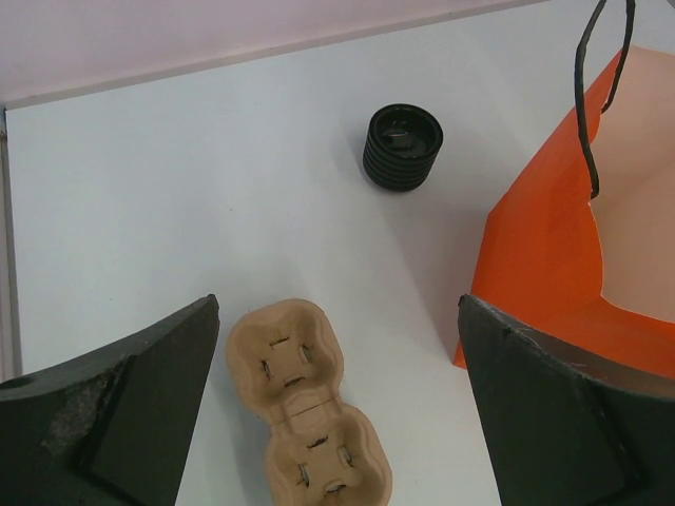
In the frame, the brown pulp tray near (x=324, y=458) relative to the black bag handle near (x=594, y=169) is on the left.
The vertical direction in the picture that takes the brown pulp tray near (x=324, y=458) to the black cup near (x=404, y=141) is up.
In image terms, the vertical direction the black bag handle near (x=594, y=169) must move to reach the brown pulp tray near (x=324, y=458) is down.
